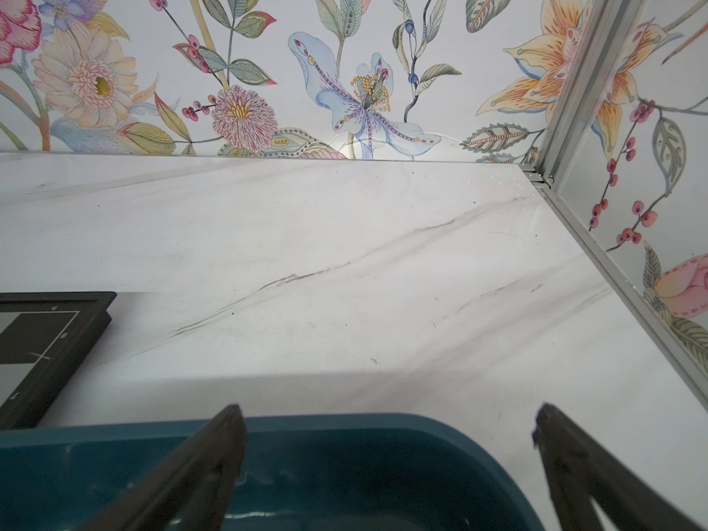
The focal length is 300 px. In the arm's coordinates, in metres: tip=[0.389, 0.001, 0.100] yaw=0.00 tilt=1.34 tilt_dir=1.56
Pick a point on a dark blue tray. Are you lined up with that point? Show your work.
Dark blue tray: pixel (350, 472)
Spot straight below the gripper: (378, 480)
Offset right in the image: about -0.013 m
Offset up in the image: about 0.003 m
Image right, in the arm's axes = (cos(yaw), sin(yaw)) = (cos(0.00), sin(0.00)) = (1.000, 0.000)
Image up, in the arm's axes = (-sin(yaw), cos(yaw)) = (0.000, 1.000)
Move = offset right * image right + offset up * image up = -0.013 * (1.000, 0.000) + 0.003 * (0.000, 1.000) = (-0.013, 0.003) m
Goal = tip + move = (0.389, 0.001) + (-0.013, 0.003) = (0.376, 0.004) m
Length of the move = sqrt((-0.013)^2 + 0.003^2) = 0.013 m
Lined up (within 0.02 m)? 0.013 < 0.02, so yes
